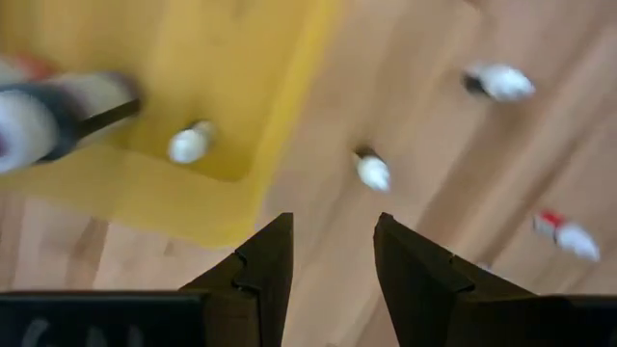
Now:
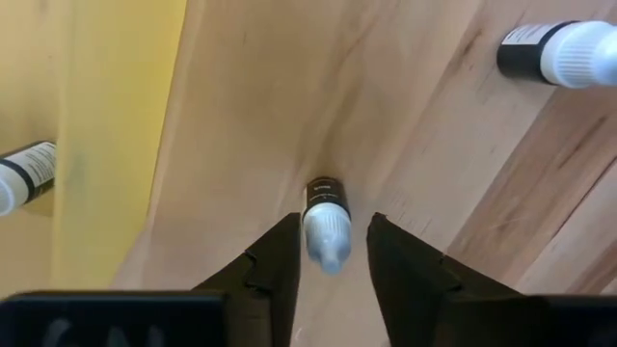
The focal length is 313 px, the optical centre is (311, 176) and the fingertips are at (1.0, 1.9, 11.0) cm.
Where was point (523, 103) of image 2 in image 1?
[477, 106]
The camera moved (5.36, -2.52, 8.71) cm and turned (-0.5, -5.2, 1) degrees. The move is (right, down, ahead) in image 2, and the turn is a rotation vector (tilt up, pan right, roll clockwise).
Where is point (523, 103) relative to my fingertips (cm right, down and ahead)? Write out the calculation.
In image 1: (477, 106)
Lens distortion: small
Corrected for the turn = (477, 106) rotated by (0.5, 5.2, -1) degrees = (514, 96)
Shift in x = 514 - 523 = -9 px, too small to triangulate
Estimated depth ~ 12.3 cm
Right of the camera ~ 8.5 cm
Down from the camera ~ -2.9 cm
Offset = (right, down, depth) - fingertips = (8.5, -2.9, 12.3) - (1.0, 1.9, 11.0) = (7.5, -4.8, 1.3) cm
Between the fingers? no
